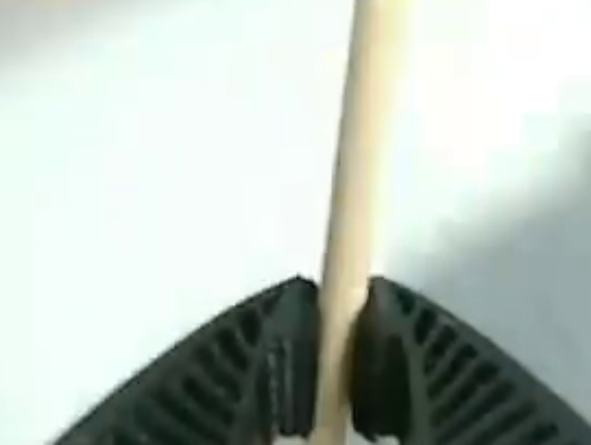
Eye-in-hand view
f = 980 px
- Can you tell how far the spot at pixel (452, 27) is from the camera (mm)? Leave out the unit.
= 504
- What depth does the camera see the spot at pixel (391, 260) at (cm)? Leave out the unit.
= 55.7
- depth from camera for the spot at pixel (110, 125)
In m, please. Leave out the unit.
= 0.478
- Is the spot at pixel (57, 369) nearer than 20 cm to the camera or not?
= no
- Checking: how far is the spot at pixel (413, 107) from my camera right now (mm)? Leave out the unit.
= 516
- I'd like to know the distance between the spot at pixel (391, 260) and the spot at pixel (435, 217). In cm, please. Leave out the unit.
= 3.5
